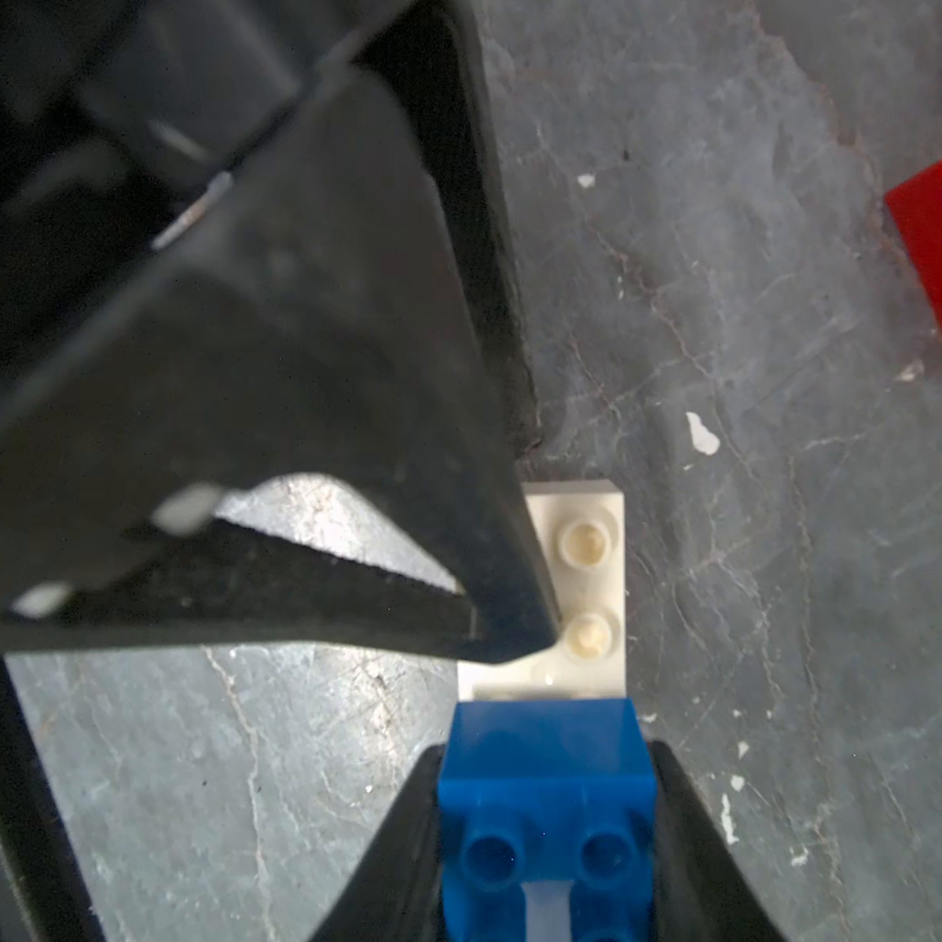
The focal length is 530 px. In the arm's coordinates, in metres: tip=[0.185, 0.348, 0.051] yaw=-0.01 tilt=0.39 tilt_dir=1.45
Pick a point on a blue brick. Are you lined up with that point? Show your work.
Blue brick: at (545, 759)
Where the gripper would land: (546, 771)
Gap right in the picture ≈ 0.000 m
Gap up in the picture ≈ 0.011 m
Picture right, in the arm's axes = (cos(yaw), sin(yaw)) = (cos(-0.01), sin(-0.01)) = (1.000, -0.010)
Picture up, in the arm's axes = (-sin(yaw), cos(yaw)) = (0.010, 1.000)
Move = gap right × picture right + gap up × picture up = 0.000 × (1.000, -0.010) + 0.011 × (0.010, 1.000) = (0.000, 0.011) m
Goal = tip + move = (0.185, 0.348) + (0.000, 0.011) = (0.185, 0.359) m
Length of the move = √(0.000² + 0.011²) = 0.011 m
Lined up (within 0.02 m)? 0.011 < 0.02, so yes
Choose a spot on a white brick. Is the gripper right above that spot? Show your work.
White brick: at (587, 572)
Where the gripper would land: (546, 771)
Gap right in the picture ≈ 0.008 m
Gap up in the picture ≈ 0.033 m
Picture right, in the arm's axes = (cos(yaw), sin(yaw)) = (cos(-0.01), sin(-0.01)) = (1.000, -0.010)
Picture up, in the arm's axes = (-sin(yaw), cos(yaw)) = (0.010, 1.000)
Move = gap right × picture right + gap up × picture up = 0.008 × (1.000, -0.010) + 0.033 × (0.010, 1.000) = (0.008, 0.033) m
Goal = tip + move = (0.185, 0.348) + (0.008, 0.033) = (0.193, 0.381) m
Length of the move = √(0.008² + 0.033²) = 0.034 m
Lined up (within 0.02 m)? 0.034 ≥ 0.02, so no
